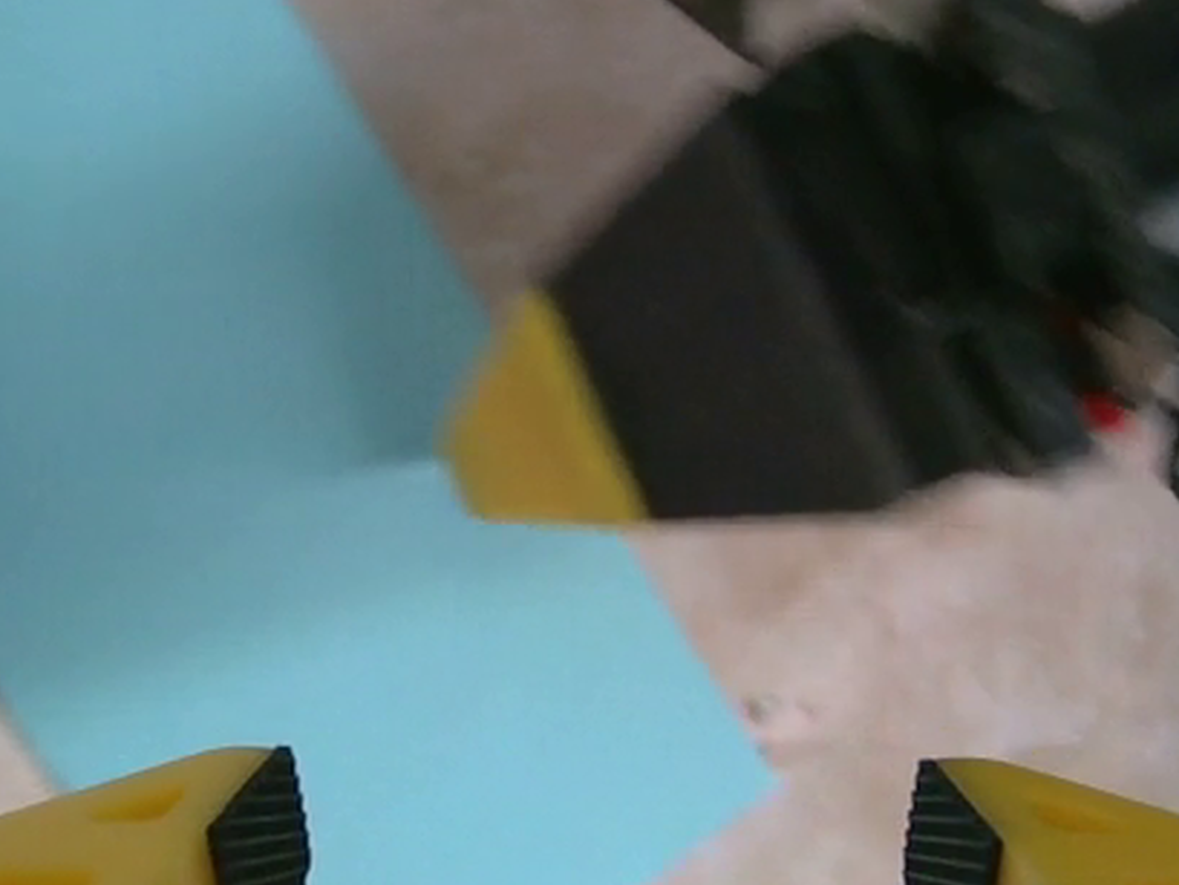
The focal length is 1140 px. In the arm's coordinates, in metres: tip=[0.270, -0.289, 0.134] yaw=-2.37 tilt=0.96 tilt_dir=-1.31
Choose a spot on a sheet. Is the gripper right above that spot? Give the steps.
Sheet: at (131, 358)
Where the gripper would land: (184, 800)
Gap right in the picture ≈ -0.019 m
Gap up in the picture ≈ 0.074 m
Picture right, in the arm's axes = (cos(yaw), sin(yaw)) = (cos(-2.37), sin(-2.37)) = (-0.717, -0.697)
Picture up, in the arm's axes = (-sin(yaw), cos(yaw)) = (0.697, -0.717)
Move = gap right × picture right + gap up × picture up = -0.019 × (-0.717, -0.697) + 0.074 × (0.697, -0.717) = (0.065, -0.040) m
Goal = tip + move = (0.270, -0.289) + (0.065, -0.040) = (0.335, -0.329) m
Distance to move = √(0.065² + (-0.040)²) = 0.076 m
Lined up (within 0.02 m)? 0.076 ≥ 0.02, so no
